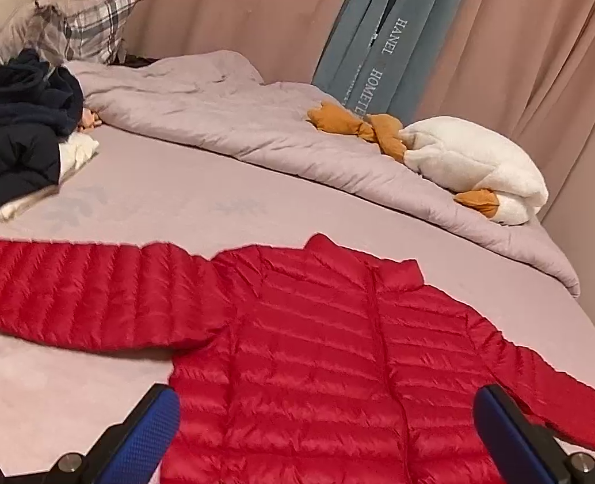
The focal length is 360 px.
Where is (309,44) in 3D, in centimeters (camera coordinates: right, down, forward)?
(3.1, -80.8, 128.3)

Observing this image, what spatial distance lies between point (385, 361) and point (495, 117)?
1.406 m

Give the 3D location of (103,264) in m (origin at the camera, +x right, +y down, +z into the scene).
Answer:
(-0.221, 0.019, 0.360)

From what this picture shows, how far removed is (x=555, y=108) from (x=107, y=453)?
1.811 m

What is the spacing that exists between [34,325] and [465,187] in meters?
0.977

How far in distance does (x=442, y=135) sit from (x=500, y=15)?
0.810 m

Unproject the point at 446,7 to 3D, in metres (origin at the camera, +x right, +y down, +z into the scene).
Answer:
(0.552, -0.962, 1.095)

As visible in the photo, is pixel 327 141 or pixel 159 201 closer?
pixel 159 201

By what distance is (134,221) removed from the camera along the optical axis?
49.3 cm

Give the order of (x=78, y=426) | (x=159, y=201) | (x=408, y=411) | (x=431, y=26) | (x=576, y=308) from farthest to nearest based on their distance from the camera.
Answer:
(x=431, y=26)
(x=576, y=308)
(x=159, y=201)
(x=408, y=411)
(x=78, y=426)

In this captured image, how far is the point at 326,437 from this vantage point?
0.263 metres

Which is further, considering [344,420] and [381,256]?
[381,256]

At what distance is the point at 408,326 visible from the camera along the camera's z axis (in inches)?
17.39

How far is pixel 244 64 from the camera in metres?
1.338

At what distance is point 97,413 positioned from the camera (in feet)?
0.806

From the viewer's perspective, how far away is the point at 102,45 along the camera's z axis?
953 millimetres

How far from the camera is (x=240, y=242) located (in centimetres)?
52.6

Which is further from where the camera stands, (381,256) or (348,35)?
(348,35)

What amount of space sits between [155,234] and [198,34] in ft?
3.966

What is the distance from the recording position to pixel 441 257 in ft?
2.278

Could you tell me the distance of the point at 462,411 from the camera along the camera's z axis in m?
0.313

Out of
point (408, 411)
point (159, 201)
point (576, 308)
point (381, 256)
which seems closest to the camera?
point (408, 411)

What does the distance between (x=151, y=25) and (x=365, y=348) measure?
156.2 cm
